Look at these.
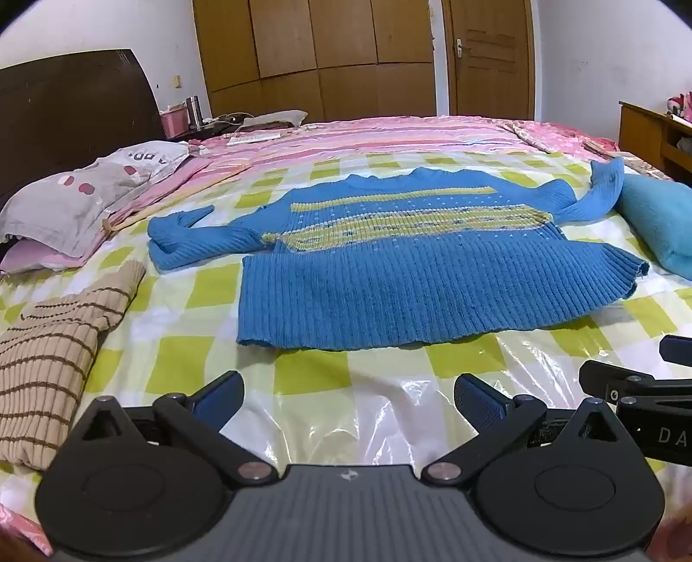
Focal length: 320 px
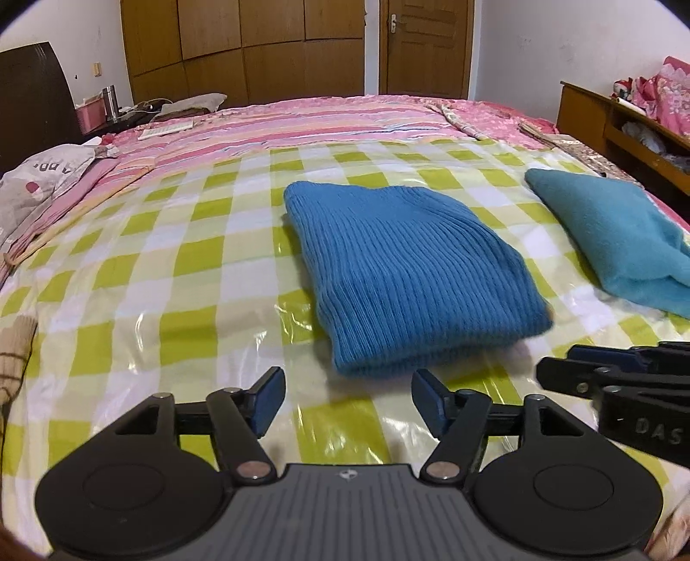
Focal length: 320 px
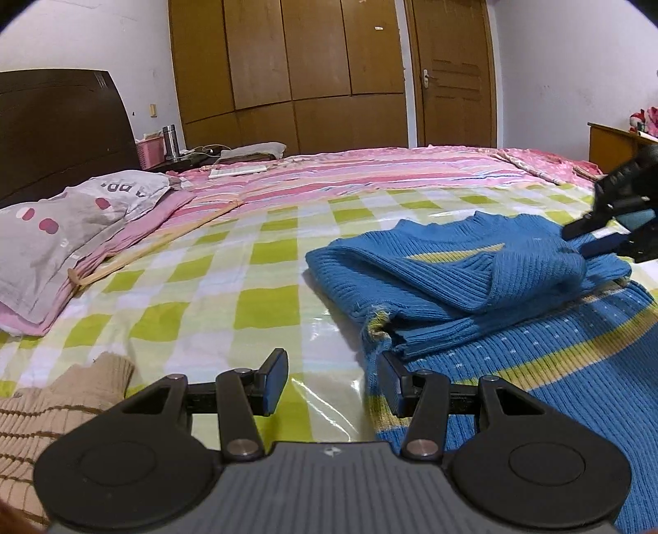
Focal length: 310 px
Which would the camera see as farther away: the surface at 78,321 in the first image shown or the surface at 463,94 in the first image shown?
the surface at 463,94 in the first image shown
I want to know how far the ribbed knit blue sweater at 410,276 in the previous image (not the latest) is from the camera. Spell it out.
two hundred sixteen millimetres
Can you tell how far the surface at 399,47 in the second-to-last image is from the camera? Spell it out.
two thousand one hundred sixty-eight millimetres
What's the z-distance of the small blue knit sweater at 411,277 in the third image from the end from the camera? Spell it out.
two hundred fifty-five millimetres
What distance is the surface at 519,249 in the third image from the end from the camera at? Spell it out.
two hundred sixty-two millimetres
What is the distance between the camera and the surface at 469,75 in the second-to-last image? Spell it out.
two thousand four hundred twenty-four millimetres
